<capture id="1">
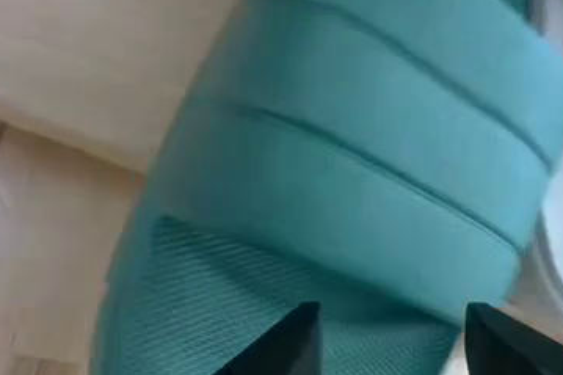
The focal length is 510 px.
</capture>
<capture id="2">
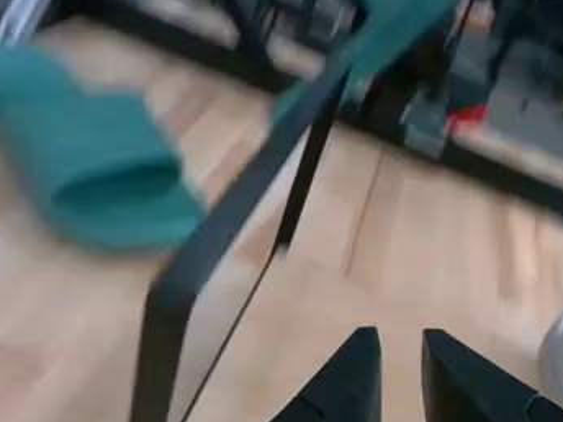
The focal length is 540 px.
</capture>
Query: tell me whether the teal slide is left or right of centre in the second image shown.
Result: left
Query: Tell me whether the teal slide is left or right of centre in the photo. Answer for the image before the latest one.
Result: right
